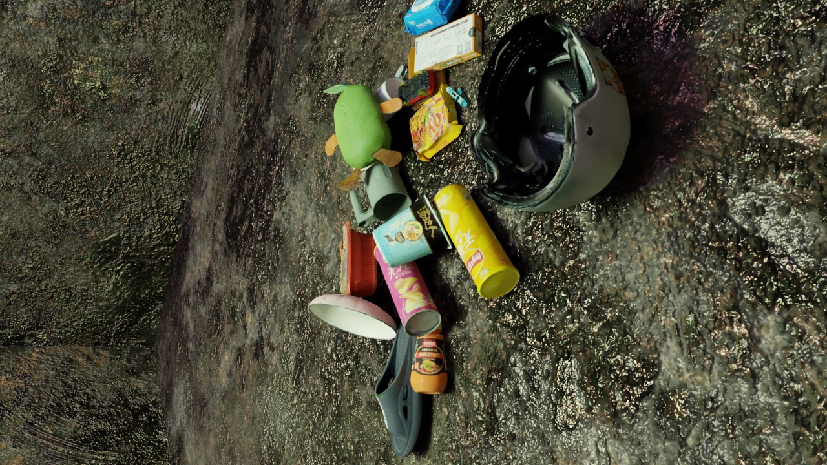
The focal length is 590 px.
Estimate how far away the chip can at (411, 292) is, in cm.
111.6
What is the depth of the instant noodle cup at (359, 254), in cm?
129.2
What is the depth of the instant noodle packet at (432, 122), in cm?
116.1
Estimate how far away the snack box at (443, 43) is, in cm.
113.8
